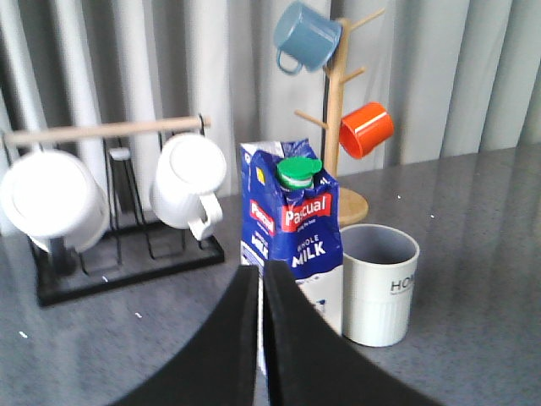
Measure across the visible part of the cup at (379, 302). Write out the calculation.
Actual size ~ 11.9 cm
Edges: (379, 225), (379, 346)
Apparent size = 346 - 225 = 121 px
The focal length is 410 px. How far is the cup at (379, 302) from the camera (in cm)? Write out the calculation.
Distance = focal length * actual size / apparent size = 410 * 11.9 / 121 = 40.3 cm
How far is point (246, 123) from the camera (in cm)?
75.3
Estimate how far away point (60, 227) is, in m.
0.410
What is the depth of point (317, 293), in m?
0.347
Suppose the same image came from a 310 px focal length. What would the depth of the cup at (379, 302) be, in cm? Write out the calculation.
Distance = focal length * actual size / apparent size = 310 * 11.9 / 121 = 30.5 cm
